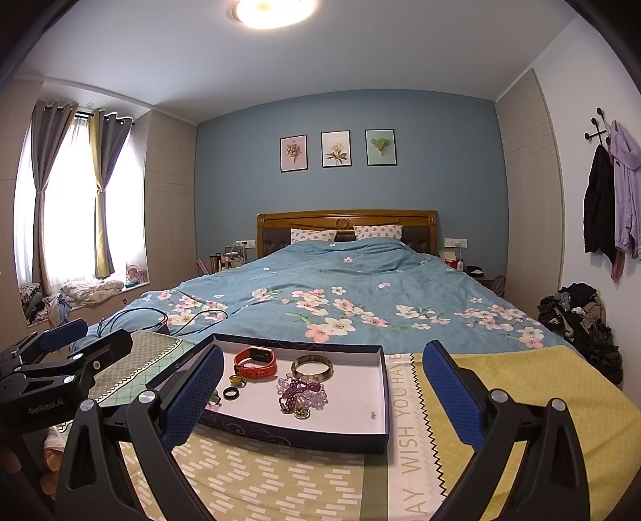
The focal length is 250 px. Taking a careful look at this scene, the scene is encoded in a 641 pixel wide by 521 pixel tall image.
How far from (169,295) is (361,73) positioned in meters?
2.447

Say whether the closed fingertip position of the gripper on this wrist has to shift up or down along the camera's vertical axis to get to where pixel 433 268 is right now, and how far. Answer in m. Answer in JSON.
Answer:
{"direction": "up", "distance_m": 0.095}

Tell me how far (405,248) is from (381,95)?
1.684 m

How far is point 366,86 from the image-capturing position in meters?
1.982

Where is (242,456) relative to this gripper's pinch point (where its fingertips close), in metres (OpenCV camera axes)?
(-0.081, 0.145, 0.062)

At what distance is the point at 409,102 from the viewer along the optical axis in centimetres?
198.1

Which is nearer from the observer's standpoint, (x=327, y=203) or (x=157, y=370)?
(x=157, y=370)

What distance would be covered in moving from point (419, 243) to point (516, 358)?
197.9cm

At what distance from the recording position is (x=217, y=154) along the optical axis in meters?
2.538

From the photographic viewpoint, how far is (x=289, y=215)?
243.3cm

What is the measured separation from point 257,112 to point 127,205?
1805 mm

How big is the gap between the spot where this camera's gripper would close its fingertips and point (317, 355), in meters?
0.269

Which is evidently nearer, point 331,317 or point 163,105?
point 331,317

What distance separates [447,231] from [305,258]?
1.437m

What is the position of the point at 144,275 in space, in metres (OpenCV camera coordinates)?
(-1.847, -0.022, 2.083)

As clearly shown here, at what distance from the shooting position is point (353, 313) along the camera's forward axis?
786mm

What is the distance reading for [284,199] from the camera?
2480 mm

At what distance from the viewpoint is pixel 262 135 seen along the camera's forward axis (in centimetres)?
238.4

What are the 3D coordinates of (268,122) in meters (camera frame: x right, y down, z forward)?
(-0.606, -1.759, 2.338)

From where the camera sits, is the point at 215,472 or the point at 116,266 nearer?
the point at 215,472

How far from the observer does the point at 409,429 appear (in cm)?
22.4

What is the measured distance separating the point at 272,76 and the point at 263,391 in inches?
101.22

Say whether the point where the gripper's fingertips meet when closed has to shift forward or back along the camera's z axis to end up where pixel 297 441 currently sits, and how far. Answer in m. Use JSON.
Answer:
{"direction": "forward", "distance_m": 0.076}

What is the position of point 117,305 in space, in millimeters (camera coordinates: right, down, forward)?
(-1865, 251, 1665)

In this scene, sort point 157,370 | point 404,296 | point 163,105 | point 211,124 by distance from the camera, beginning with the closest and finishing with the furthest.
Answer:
1. point 157,370
2. point 404,296
3. point 163,105
4. point 211,124

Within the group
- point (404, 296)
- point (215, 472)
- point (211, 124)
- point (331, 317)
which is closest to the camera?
point (215, 472)

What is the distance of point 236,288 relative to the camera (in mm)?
1191
